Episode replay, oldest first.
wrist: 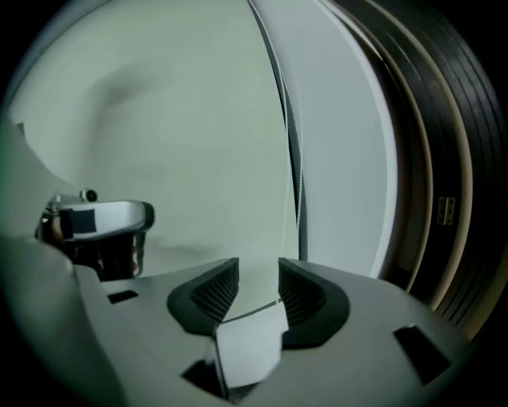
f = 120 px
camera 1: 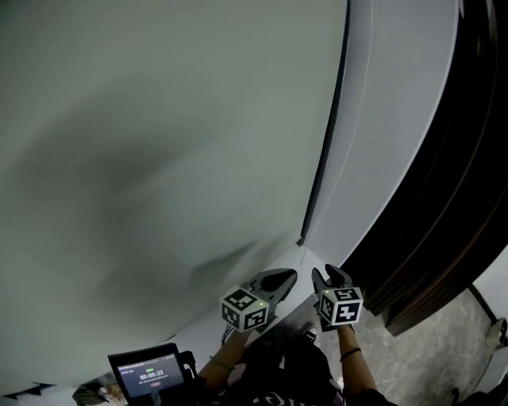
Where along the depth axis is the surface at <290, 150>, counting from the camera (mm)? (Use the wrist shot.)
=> 391
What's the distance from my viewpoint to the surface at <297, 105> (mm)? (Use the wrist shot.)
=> 321
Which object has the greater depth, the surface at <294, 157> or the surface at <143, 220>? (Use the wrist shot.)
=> surface at <294, 157>
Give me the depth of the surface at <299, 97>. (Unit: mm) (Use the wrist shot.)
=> 303
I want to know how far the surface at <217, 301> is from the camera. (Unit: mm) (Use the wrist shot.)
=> 71
